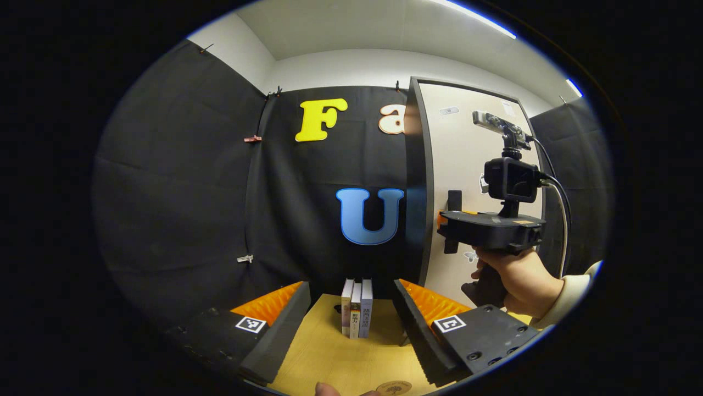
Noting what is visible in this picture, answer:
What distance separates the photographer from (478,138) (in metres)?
0.314

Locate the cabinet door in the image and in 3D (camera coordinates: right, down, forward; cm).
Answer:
(467, 181), at (25.1, -4.3, 31.8)

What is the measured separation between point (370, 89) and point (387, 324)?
1344 millimetres

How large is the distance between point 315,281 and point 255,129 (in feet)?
3.290

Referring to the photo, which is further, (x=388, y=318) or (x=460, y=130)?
(x=388, y=318)

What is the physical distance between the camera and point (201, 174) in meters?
0.505

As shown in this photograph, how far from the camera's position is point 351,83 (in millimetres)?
864

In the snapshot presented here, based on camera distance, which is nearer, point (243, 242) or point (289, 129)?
point (243, 242)

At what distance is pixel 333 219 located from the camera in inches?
31.72

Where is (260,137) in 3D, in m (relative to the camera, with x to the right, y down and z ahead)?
(-0.503, -0.393, 0.832)

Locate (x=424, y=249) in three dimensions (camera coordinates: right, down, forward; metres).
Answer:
(0.156, 0.121, 0.337)

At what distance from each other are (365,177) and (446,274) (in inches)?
23.22

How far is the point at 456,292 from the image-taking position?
1.041ft

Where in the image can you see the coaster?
(394, 388)

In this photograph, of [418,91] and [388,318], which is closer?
[418,91]

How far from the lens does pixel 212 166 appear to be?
560 mm

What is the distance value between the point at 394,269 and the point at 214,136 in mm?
1086

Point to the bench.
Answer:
(340, 363)

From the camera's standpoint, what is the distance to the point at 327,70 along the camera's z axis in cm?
87.1

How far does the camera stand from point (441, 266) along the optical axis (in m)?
0.324
